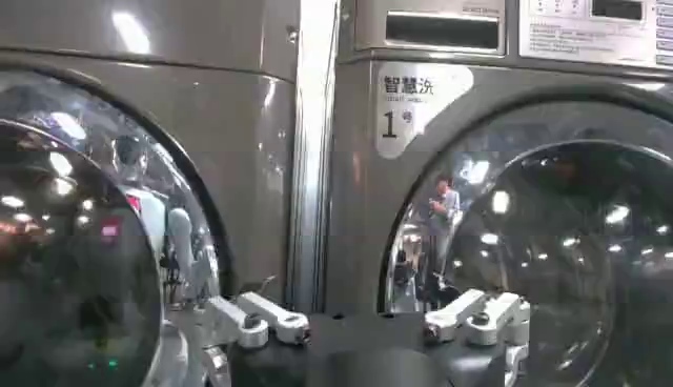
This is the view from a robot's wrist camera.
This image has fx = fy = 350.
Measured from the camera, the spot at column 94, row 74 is 41.9 centimetres away.
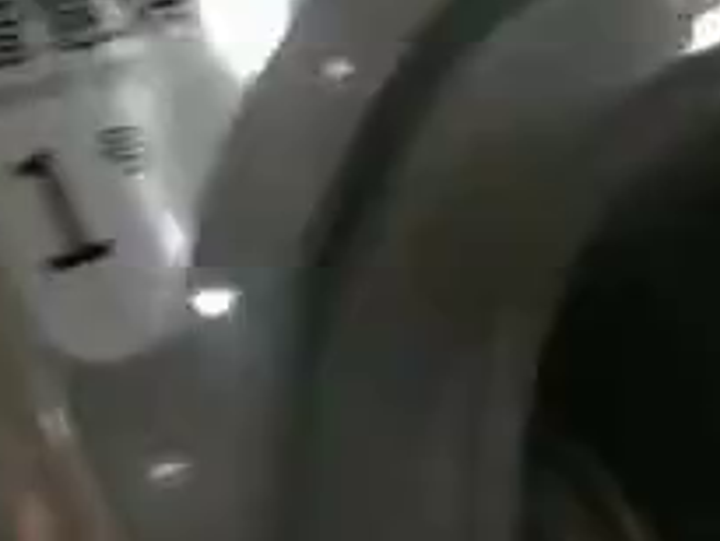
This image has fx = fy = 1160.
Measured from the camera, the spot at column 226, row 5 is 33.3 centimetres away.
